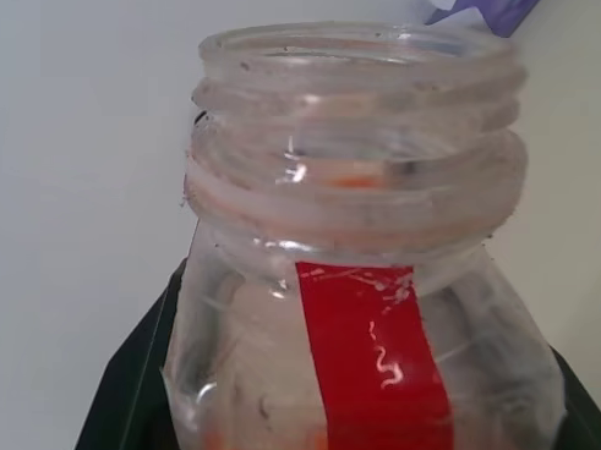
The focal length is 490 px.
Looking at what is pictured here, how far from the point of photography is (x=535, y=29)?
546 millimetres

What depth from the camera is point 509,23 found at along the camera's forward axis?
57.6cm

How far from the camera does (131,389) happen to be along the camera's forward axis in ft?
0.209

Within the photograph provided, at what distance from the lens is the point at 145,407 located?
0.062 meters

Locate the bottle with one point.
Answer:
[362,323]

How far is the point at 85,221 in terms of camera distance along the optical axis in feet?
1.613

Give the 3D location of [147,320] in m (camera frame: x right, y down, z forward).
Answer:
(-0.024, 0.015, 0.076)

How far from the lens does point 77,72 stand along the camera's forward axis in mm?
484

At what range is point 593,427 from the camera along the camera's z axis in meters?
0.071

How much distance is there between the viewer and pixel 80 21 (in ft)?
1.579
